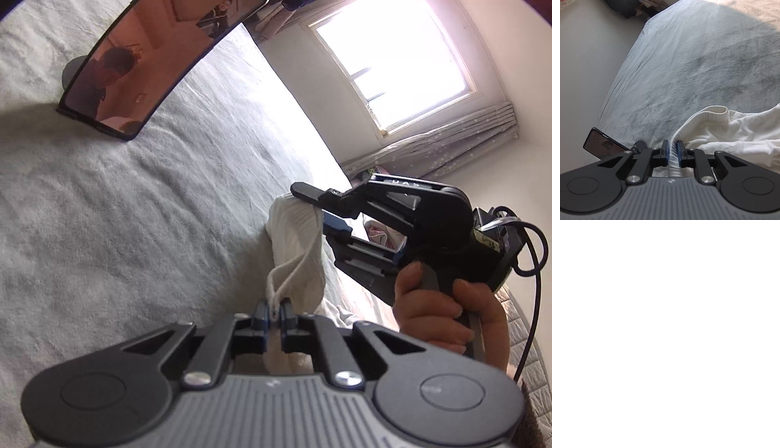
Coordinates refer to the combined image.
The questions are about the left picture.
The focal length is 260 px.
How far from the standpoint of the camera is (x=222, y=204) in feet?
0.867

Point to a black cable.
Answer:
[538,292]

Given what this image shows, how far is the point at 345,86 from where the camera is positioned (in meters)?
2.130

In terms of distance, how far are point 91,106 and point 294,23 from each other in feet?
8.660

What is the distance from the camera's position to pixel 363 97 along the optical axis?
86.68 inches

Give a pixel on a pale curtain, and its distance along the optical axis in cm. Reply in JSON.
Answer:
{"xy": [449, 148], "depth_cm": 214.8}

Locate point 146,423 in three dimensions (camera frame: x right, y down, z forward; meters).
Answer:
(-0.028, 0.040, 0.042)

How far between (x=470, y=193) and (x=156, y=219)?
2.592 metres

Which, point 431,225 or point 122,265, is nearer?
point 122,265

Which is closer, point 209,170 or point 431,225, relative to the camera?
point 431,225

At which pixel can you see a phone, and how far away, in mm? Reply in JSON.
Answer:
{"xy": [138, 66], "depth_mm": 136}

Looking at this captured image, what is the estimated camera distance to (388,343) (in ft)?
0.263

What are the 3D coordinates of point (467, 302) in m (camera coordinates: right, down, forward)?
(0.138, 0.042, 0.140)

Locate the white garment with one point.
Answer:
(297, 248)

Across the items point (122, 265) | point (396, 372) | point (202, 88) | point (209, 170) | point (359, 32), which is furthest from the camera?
point (359, 32)

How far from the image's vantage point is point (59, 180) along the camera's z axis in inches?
4.41

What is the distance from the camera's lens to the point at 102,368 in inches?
2.19

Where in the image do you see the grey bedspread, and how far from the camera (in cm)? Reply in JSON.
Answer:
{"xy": [138, 224], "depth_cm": 16.1}

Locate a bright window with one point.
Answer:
(393,66)

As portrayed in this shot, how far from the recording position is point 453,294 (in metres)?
0.147

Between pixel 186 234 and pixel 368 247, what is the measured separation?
160mm

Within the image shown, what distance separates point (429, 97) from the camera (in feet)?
6.902

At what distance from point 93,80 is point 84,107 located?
22 millimetres
